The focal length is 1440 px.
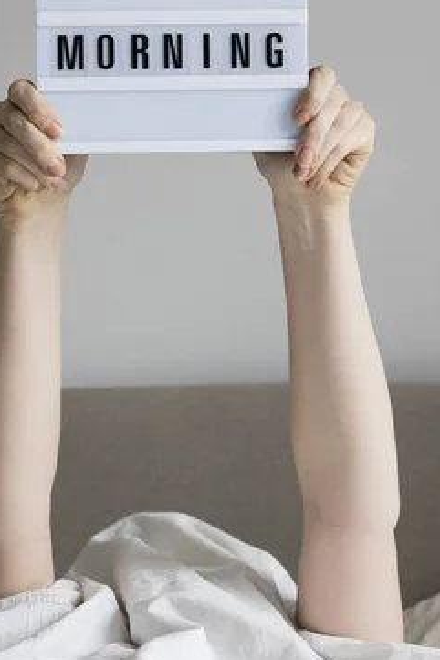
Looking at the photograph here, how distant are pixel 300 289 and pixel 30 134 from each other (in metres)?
0.31

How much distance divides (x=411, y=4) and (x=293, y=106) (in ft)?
2.85

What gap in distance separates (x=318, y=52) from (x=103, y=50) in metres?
0.85

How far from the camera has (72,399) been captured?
2.10 metres

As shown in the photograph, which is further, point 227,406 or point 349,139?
point 227,406

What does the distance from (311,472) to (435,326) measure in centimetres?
80

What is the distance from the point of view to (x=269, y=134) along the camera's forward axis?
1.32 m

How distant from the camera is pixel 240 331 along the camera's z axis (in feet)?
7.19

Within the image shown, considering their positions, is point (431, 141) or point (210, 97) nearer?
point (210, 97)

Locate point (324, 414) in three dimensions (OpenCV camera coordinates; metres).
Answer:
(0.10, 0.08, 1.40)

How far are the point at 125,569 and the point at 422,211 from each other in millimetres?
926

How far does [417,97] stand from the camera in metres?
2.13

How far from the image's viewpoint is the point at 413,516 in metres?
2.03

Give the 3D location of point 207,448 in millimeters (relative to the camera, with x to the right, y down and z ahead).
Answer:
(-18, 170, 2068)

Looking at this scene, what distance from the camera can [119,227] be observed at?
2.17 metres

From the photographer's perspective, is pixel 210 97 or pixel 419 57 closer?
pixel 210 97

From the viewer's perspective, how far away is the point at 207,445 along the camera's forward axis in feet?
6.79

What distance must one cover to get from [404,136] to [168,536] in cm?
86

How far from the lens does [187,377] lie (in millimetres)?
2204

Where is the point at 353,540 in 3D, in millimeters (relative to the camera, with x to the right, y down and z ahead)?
(130, 205, 1417)

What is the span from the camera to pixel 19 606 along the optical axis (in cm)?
133
